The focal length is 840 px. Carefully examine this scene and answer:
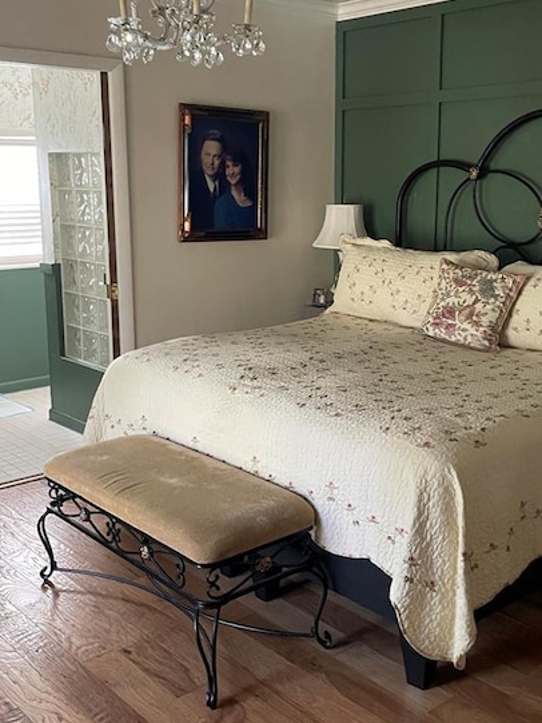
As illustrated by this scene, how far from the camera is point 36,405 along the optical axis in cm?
575

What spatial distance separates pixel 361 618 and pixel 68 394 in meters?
2.79

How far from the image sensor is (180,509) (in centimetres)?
259

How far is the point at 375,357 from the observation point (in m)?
3.51

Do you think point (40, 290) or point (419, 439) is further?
point (40, 290)

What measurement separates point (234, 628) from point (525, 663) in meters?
0.95

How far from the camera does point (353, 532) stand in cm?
262

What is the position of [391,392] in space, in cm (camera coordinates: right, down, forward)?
(42, 11, 296)

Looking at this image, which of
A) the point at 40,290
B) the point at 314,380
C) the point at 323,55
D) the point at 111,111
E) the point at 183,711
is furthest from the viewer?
the point at 40,290

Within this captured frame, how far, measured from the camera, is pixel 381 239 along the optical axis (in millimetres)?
4878

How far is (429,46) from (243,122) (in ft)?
3.58

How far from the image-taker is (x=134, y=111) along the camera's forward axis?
13.9ft

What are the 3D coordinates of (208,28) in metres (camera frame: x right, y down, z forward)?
(-0.19, -1.04, 2.61)

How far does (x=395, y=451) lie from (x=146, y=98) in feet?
8.56

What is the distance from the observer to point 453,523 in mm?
2412

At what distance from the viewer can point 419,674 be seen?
8.34 ft

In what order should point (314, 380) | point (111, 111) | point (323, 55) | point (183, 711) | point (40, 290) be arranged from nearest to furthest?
point (183, 711)
point (314, 380)
point (111, 111)
point (323, 55)
point (40, 290)

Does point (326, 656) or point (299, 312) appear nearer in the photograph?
point (326, 656)

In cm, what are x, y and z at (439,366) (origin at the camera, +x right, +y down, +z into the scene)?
(67, 2, 335)

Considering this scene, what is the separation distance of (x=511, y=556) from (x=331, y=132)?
10.7ft

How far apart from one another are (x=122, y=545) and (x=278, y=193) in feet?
7.89

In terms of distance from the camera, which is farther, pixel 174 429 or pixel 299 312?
pixel 299 312

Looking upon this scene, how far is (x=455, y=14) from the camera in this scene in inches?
173
